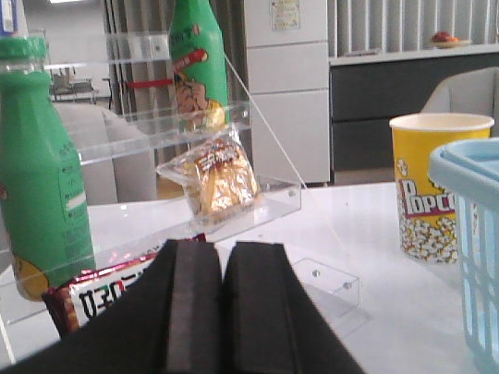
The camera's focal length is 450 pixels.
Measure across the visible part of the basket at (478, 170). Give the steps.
Physical size ~ 19.3 cm
Edges: (474, 139), (474, 359)
Size in pixels = 359 - 139 = 220 px
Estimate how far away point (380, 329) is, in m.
0.467
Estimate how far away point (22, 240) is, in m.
0.360
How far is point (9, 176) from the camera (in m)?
0.348
